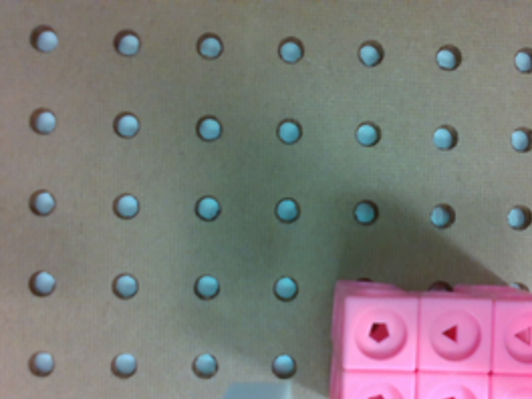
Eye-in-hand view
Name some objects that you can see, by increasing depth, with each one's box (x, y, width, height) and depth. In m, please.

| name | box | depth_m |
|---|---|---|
| pink plastic block | [417, 292, 75, 81] | 0.166 |
| pink plastic block | [332, 282, 87, 89] | 0.168 |

